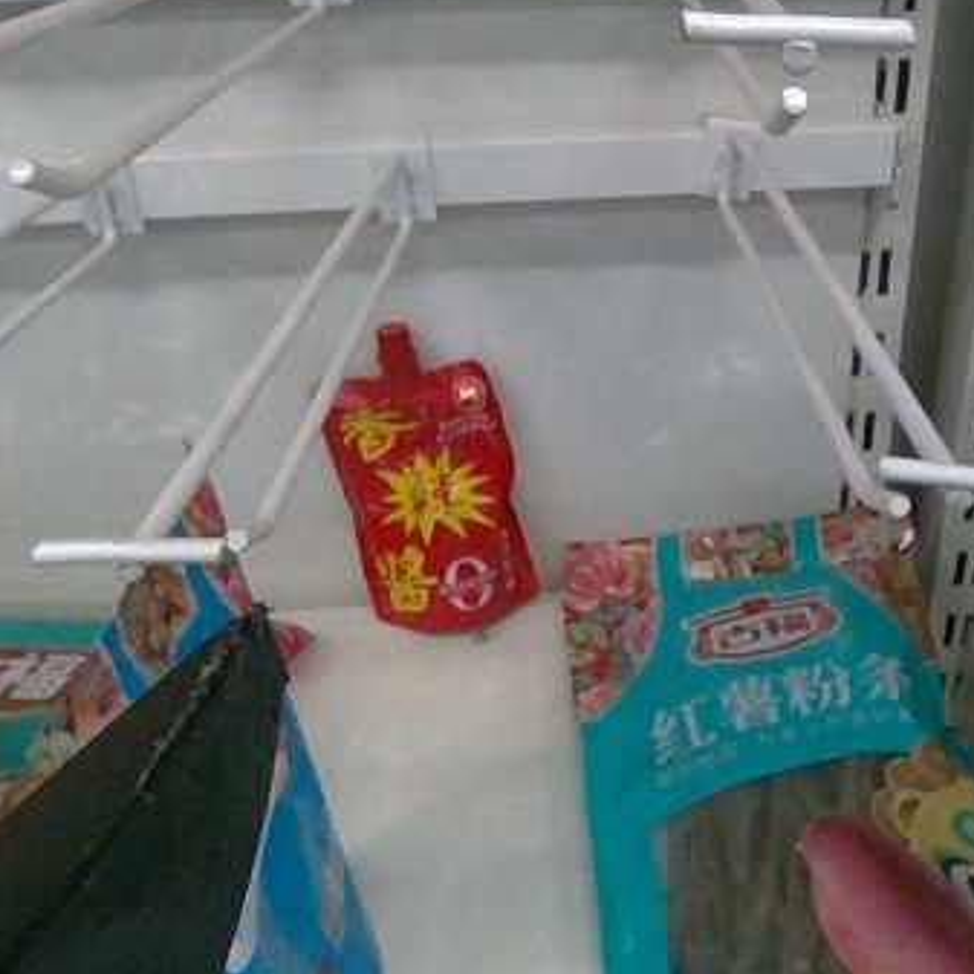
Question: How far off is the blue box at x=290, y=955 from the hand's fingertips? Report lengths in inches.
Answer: 14.3 inches.

